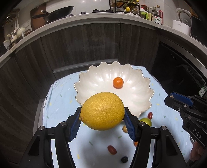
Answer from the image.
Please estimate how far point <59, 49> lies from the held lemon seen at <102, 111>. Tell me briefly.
Roughly 0.588 m in a straight line.
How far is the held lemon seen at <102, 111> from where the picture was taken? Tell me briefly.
0.086 m from the camera.
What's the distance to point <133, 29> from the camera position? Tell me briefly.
Looks like 0.456 m.
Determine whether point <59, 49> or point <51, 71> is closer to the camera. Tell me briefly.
Should be point <59, 49>.
